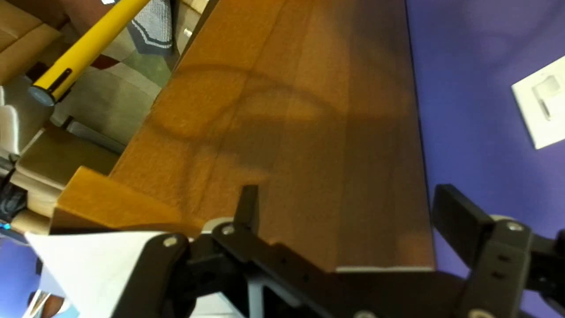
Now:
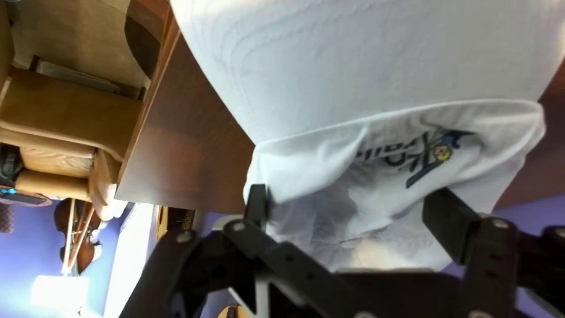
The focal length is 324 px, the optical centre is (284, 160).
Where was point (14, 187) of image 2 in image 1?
[10, 223]
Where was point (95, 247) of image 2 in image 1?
[64, 299]
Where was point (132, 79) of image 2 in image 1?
hidden
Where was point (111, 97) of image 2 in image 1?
hidden
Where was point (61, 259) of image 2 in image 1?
[27, 304]
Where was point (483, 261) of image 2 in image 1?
on the gripper
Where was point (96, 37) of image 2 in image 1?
[125, 112]
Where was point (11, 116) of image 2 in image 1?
[30, 163]
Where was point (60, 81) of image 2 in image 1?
[83, 140]
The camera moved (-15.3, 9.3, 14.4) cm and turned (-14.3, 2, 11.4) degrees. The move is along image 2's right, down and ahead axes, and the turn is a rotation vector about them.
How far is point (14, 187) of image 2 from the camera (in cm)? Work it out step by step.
Same point in image 1: (10, 223)
Lens distortion: small
Corrected for the turn = (10, 223) rotated by (14.3, -2, -11.4) degrees = (11, 196)
Parallax in y = 196 - 187 = 9 px, too small to triangulate
Depth by eye ~ 274.4 cm
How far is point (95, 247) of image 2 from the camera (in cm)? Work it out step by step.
Same point in image 1: (64, 299)
Lens distortion: small
Corrected for the turn = (64, 299) rotated by (14.3, -2, -11.4) degrees = (89, 251)
Parallax in x = 89 - 95 = -6 px, too small to triangulate
Depth by eye ~ 396.3 cm
